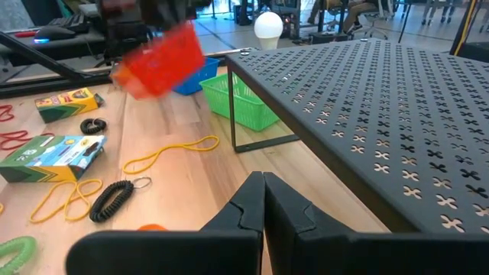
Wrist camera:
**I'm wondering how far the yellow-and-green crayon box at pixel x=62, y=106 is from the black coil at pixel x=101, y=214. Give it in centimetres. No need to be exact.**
About 32 centimetres.

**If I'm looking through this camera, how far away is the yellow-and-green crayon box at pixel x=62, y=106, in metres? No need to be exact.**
I'd estimate 0.48 metres.

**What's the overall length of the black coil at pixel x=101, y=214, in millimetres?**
It's 58 millimetres long.

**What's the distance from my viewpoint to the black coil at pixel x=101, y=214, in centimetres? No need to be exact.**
That's 26 centimetres.

